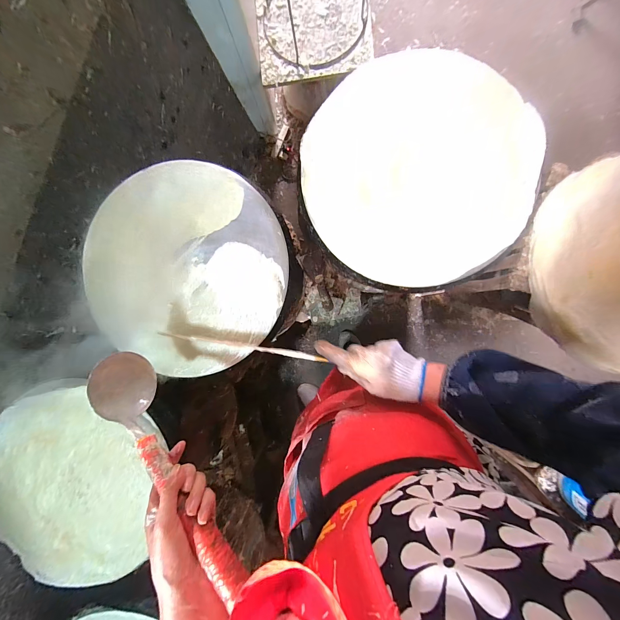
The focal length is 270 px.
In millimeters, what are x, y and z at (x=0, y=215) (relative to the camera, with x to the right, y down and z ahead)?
(-642, -197, 563)

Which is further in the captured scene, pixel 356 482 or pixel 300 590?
pixel 356 482

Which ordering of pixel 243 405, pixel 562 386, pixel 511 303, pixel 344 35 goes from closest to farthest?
pixel 562 386, pixel 511 303, pixel 344 35, pixel 243 405

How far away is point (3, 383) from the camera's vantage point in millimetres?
659

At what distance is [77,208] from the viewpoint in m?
0.69

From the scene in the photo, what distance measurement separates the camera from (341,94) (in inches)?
18.46

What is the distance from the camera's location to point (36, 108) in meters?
0.55

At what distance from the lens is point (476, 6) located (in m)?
1.32

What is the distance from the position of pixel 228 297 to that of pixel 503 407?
438 mm

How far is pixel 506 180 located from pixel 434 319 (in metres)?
0.95

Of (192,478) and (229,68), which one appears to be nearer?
(192,478)

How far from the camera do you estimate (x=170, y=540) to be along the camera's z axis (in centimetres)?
28.0

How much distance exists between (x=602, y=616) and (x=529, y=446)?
0.22 metres

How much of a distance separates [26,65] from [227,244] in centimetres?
51.6

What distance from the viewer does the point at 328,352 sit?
44.0 centimetres

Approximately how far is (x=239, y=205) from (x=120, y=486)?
564mm

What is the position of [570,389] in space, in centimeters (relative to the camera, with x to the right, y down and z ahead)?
(28.8, 8.8, 29.9)

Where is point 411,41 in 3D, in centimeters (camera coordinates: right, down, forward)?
(52.0, -137.6, 138.9)

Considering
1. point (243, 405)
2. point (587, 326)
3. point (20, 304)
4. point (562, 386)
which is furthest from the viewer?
point (243, 405)

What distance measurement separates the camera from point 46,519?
1.682 ft

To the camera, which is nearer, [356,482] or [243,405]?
[356,482]

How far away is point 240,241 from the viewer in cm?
48.1

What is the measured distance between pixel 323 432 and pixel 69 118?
84.8 centimetres
